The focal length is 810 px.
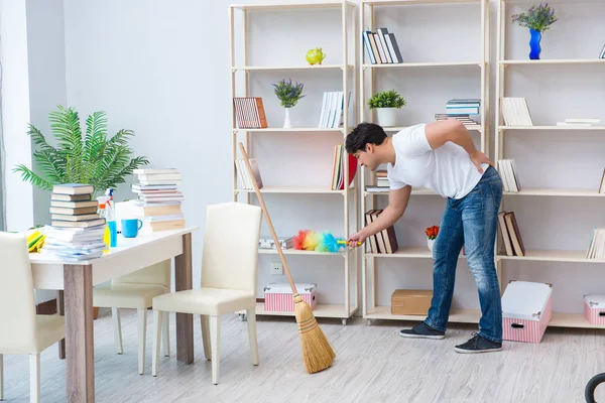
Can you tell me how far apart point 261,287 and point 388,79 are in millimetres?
1620

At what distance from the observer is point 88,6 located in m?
5.61

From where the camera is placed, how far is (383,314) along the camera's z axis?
504cm

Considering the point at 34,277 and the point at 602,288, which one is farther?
the point at 602,288

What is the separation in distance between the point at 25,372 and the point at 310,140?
2.26m

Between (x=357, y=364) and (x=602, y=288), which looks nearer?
(x=357, y=364)

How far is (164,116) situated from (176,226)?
1.54 metres

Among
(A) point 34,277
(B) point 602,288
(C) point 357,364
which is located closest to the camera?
(A) point 34,277

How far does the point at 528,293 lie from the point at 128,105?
2920mm

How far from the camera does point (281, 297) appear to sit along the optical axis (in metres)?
5.12

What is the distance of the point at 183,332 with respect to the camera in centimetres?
423

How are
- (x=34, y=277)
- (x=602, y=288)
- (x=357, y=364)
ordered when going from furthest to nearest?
(x=602, y=288)
(x=357, y=364)
(x=34, y=277)

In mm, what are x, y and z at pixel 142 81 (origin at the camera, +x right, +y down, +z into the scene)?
(-1097, -827, 5578)

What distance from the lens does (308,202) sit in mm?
5355

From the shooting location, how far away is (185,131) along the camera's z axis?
18.1 ft

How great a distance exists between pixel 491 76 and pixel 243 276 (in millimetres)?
2042

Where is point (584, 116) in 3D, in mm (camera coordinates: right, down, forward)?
(1686, -510, 4863)

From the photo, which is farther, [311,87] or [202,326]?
[311,87]

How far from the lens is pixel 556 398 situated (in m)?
3.58

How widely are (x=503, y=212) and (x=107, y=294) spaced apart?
2357 mm

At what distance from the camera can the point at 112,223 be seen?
3.62 meters

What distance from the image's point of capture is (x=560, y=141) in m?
4.91

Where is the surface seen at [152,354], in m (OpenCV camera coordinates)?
(-0.74, 0.76, 4.04)
